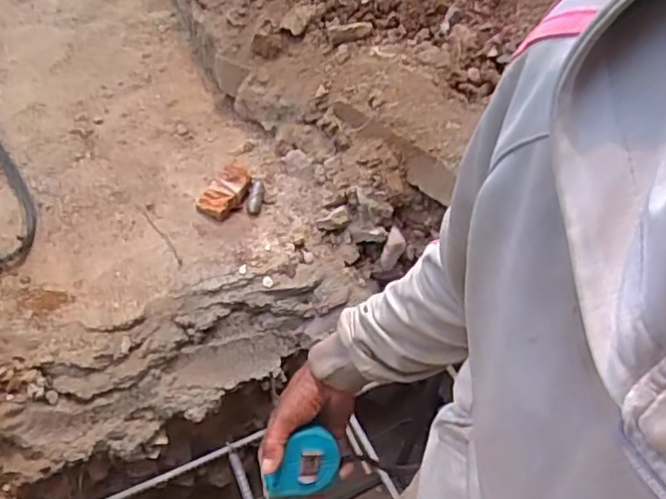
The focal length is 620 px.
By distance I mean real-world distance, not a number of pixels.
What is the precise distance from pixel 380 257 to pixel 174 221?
1.210 feet

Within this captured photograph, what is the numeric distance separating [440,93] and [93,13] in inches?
37.96

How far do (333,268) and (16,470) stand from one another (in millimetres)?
589

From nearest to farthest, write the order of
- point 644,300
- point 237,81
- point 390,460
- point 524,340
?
point 644,300 → point 524,340 → point 237,81 → point 390,460

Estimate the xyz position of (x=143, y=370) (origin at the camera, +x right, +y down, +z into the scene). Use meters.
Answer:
(-0.298, 0.189, 0.977)

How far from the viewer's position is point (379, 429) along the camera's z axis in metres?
1.426

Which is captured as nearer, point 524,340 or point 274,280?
point 524,340

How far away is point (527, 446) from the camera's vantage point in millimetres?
295

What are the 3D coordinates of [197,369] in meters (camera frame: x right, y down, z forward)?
(-0.223, 0.197, 1.025)

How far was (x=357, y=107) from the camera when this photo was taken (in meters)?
1.120

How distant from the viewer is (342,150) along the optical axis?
3.731 ft

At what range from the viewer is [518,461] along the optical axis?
30.7 cm

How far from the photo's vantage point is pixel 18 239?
1020mm

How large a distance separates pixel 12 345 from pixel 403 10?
3.009 feet

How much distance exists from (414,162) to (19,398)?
717 millimetres

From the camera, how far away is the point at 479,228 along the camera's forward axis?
305 mm

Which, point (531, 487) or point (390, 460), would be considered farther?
point (390, 460)

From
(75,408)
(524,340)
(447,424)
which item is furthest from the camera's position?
(75,408)

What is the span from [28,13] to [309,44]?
2.620 feet

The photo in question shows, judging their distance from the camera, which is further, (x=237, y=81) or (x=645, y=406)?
(x=237, y=81)

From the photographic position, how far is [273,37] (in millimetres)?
1244

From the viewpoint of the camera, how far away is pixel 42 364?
922mm

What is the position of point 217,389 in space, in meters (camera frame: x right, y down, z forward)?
(-0.192, 0.234, 1.036)
